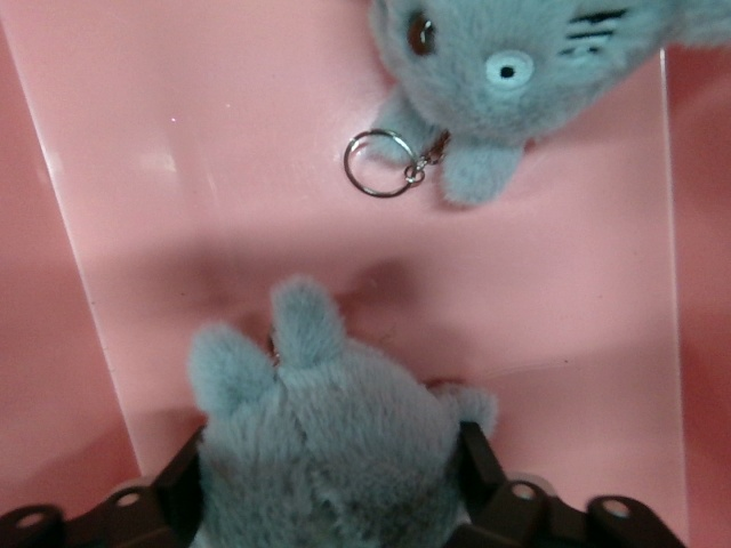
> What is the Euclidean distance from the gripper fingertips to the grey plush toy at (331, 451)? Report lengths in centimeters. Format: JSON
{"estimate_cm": 5.7}
